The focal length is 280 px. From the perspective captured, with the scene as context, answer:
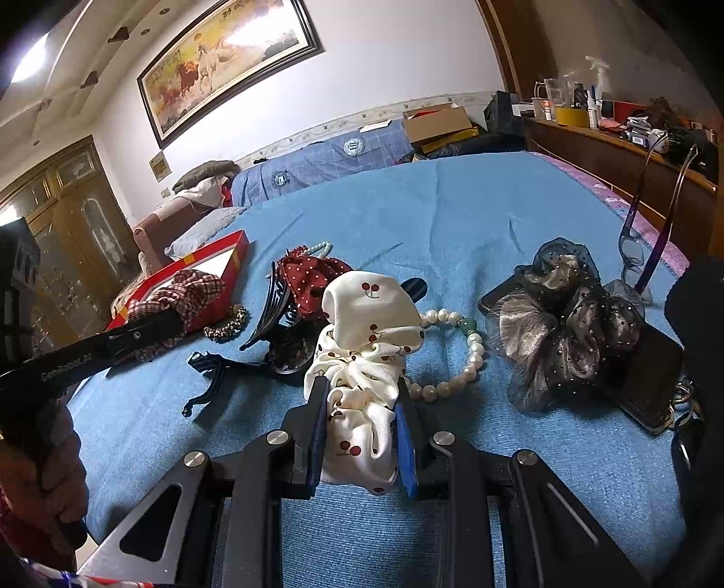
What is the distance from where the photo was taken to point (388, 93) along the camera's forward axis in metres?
1.43

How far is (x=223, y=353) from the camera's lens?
253mm

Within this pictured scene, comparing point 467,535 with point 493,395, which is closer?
point 467,535

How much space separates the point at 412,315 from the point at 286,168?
6.450 feet

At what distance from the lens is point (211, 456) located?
162mm

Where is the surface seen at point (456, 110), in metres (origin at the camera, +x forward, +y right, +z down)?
(1.035, 0.488, -0.998)

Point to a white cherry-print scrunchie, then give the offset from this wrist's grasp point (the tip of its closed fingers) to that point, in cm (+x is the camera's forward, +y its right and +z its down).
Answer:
(367,344), offset (-0.2, 0.4, -2.2)

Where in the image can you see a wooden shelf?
(611,154)

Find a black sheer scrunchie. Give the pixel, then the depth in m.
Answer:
[570, 330], 0.110 m

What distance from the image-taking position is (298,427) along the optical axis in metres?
0.08

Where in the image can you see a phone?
(652, 385)

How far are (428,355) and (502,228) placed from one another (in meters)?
0.20

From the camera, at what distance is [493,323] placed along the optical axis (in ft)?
0.55

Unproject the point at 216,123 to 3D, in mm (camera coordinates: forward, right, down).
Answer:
(1781, -1227, -1653)

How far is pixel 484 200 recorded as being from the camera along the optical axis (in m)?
0.36

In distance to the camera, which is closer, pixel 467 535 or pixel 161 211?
pixel 467 535

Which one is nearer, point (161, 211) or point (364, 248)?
point (364, 248)

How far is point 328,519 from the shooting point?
0.12 m

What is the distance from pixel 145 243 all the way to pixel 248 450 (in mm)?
2067

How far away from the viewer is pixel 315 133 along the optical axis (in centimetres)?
173.6

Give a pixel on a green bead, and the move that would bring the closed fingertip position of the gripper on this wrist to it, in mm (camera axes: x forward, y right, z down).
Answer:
(468, 325), offset (57, 77, -28)

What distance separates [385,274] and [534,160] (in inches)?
20.72
